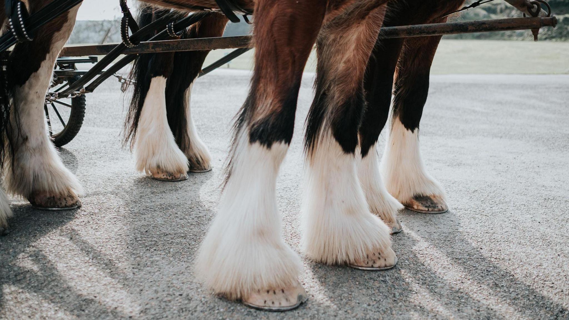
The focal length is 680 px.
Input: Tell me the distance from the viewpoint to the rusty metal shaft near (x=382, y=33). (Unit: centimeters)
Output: The rusty metal shaft near (x=382, y=33) sits about 295.2 centimeters away.
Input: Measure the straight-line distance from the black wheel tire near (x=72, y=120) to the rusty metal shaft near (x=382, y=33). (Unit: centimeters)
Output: Best guess: 238.3 centimeters.
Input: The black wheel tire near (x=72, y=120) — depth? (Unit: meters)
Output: Approximately 4.470 meters.
